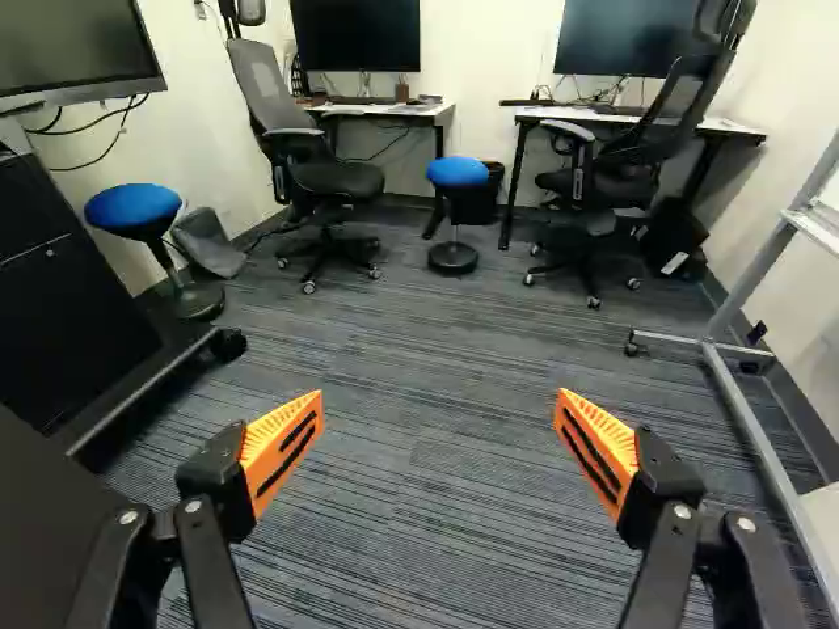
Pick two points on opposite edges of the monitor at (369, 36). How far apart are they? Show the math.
True size ≈ 75.8 cm
Endpoints: (295, 36), (420, 36)
Size in pixels = 420 - 295 = 125 px
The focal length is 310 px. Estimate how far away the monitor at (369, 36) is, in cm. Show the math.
Depth = focal length × true size / size in pixels = 310 × 75.8 / 125 = 188.0 cm
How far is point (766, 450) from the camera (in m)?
0.921
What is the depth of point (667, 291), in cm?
176.2
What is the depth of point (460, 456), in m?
1.021
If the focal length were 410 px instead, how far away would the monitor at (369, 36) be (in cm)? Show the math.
Depth = focal length × true size / size in pixels = 410 × 75.8 / 125 = 248.6 cm
